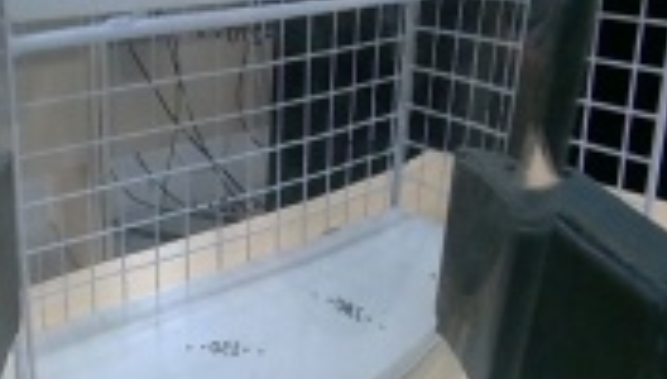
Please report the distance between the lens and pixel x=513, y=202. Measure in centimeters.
That's 8.4 cm.
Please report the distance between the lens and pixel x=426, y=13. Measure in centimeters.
That's 7.3 cm.
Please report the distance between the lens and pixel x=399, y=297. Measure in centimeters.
That's 8.1 cm.
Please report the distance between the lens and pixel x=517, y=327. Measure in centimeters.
That's 9.2 cm.
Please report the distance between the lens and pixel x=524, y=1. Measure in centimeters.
That's 7.6 cm.
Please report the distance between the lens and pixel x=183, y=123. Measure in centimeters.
That's 7.0 cm.
